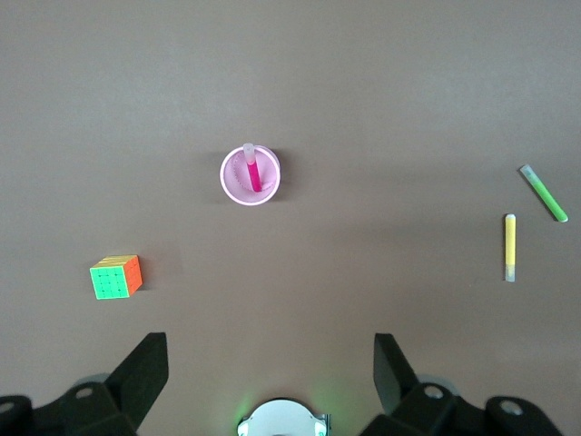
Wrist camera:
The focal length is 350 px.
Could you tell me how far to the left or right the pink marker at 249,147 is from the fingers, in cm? 5.5 cm left, roughly.
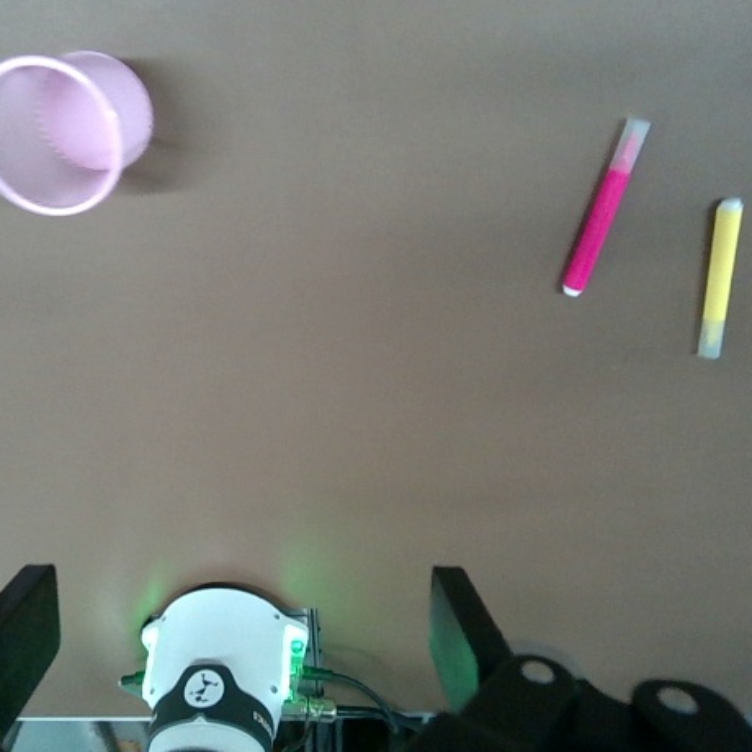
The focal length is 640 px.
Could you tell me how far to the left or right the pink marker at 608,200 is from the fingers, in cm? 24.7 cm right, roughly.
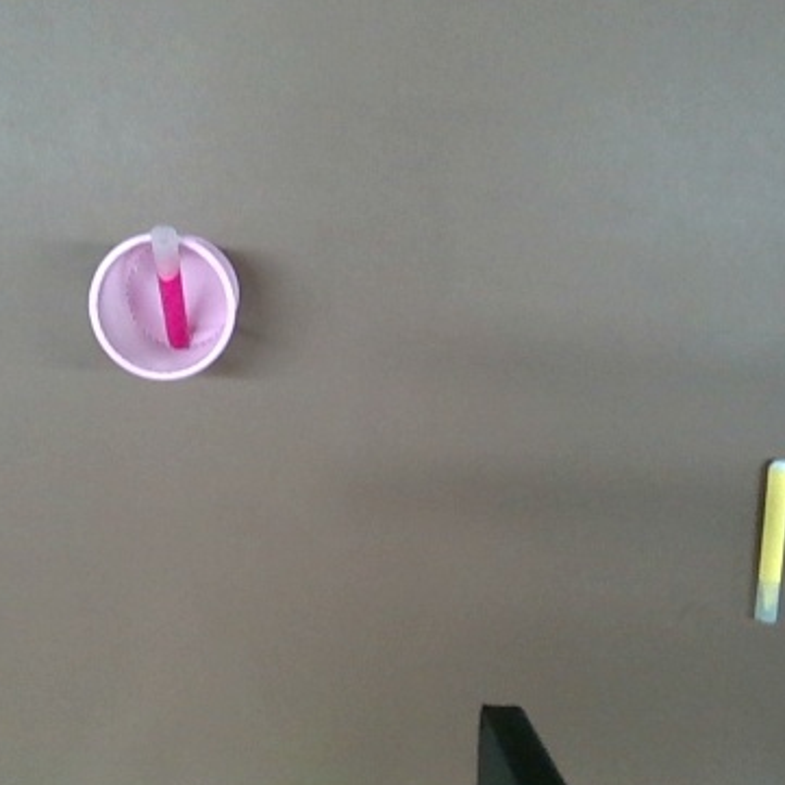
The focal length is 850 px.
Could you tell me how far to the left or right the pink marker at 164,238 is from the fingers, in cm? 6.2 cm left, roughly.
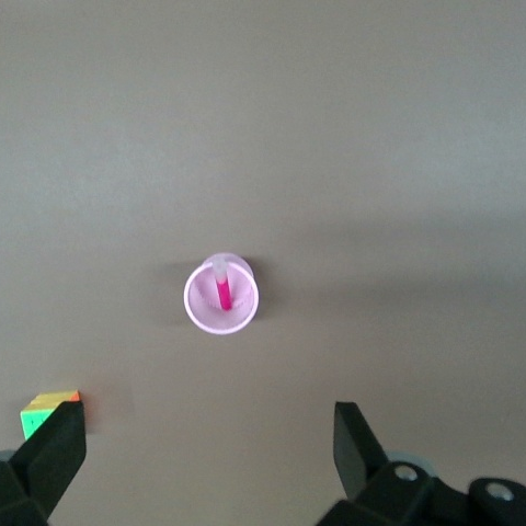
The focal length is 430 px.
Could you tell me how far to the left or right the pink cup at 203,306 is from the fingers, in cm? 3.5 cm left, roughly.
